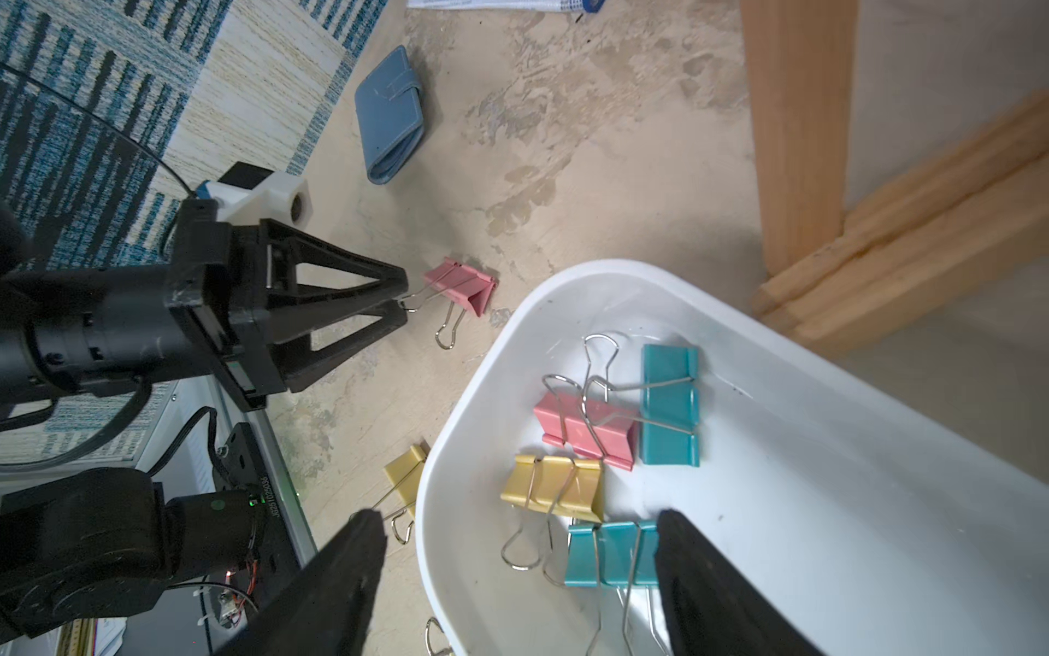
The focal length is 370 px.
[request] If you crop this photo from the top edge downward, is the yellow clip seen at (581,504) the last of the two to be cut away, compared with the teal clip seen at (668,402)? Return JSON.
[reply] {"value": "yes"}
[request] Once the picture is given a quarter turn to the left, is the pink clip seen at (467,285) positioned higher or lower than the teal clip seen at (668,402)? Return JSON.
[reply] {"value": "lower"}
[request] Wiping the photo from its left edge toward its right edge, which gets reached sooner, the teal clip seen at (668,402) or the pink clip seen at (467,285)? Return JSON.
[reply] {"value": "the pink clip"}
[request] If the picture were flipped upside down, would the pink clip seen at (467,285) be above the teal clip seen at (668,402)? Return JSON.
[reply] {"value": "no"}
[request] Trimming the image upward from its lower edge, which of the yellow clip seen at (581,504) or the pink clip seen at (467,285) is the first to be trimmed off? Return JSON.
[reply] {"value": "the yellow clip"}
